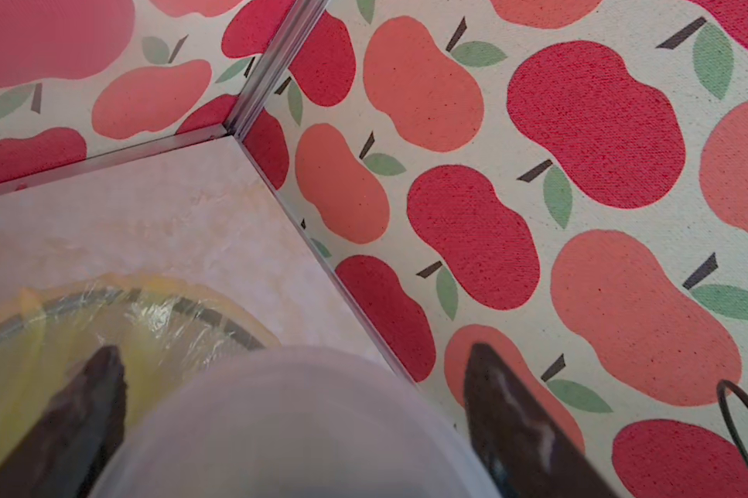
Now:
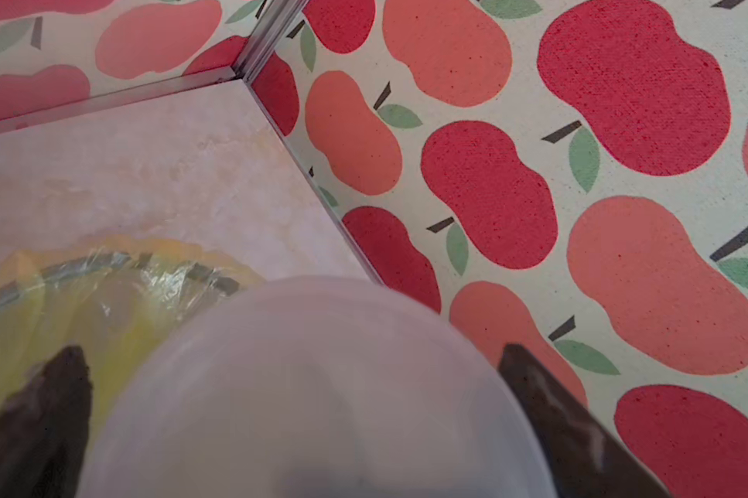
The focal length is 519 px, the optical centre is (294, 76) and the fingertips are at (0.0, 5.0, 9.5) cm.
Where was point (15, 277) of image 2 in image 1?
[20, 309]
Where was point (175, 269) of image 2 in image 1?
[162, 301]
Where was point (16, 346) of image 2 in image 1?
[20, 374]
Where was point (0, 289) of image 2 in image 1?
[6, 320]
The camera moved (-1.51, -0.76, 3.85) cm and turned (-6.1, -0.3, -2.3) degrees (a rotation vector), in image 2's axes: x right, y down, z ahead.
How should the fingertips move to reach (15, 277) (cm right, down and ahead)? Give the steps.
In image 1: (20, 309)
Lens distortion: small
Corrected for the turn = (20, 309) rotated by (6.1, 0.3, 2.3) degrees = (26, 234)
Parallax in y = 234 - 277 = -43 px
Pixels from centre = 234 - 76 = 158 px
Depth = (focal length * move down - pixels from centre * move ahead) / parallax = (519 * (-0.76) - 158 * 3.85) / (-43) = (-394.44 - 608.3) / (-43) = -1002.74 / (-43) = 23.3 cm
Right of the camera ≈ -12.5 cm
Down from the camera ≈ 8.4 cm
Offset = (right, down, depth) - fingertips = (-12.5, 8.4, 23.3) - (0.0, 5.0, 9.5) = (-12.5, 3.4, 13.8) cm
Between the fingers? no
